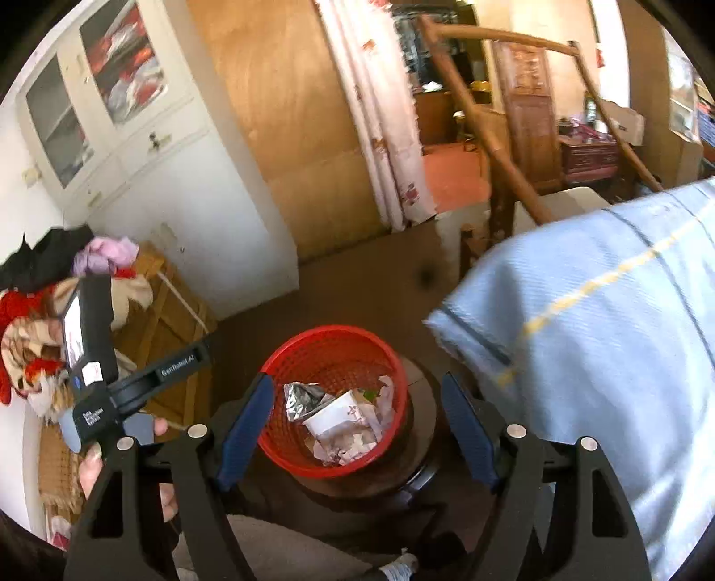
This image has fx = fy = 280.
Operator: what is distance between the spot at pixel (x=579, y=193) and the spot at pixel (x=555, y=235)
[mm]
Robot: roughly 715 millimetres
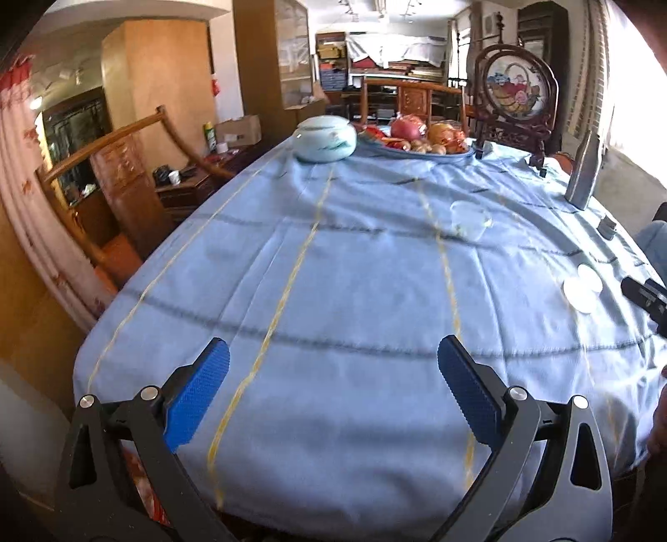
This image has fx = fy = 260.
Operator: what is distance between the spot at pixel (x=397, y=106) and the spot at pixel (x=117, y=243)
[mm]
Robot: roughly 2954 millimetres
